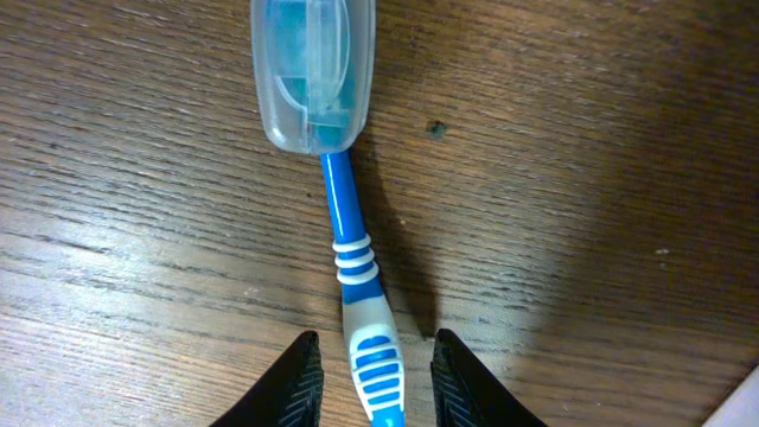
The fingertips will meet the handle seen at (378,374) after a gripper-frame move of 0.001 meters right, 0.003 meters down and 0.004 meters back.
